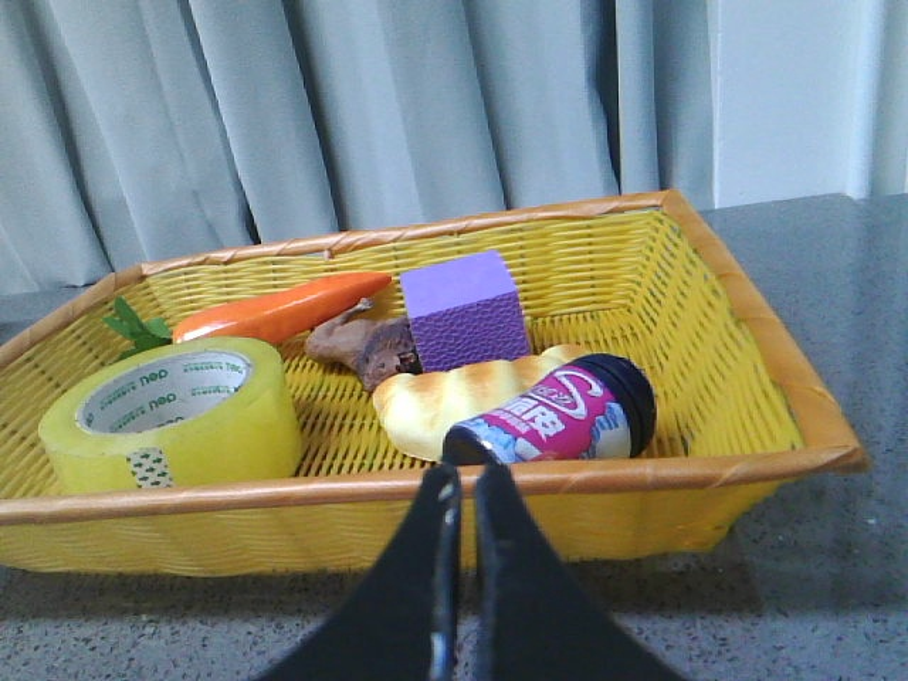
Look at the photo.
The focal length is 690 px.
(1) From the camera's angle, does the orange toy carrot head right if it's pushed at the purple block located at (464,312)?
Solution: yes
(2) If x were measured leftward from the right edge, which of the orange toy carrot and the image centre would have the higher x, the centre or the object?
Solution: the object
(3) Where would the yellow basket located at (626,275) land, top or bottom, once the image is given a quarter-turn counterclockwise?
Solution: top
